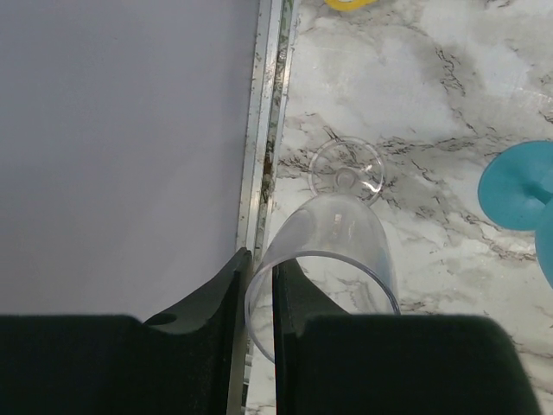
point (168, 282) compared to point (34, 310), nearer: Point (34, 310).
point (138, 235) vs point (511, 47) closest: Point (138, 235).
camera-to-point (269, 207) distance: 34cm.
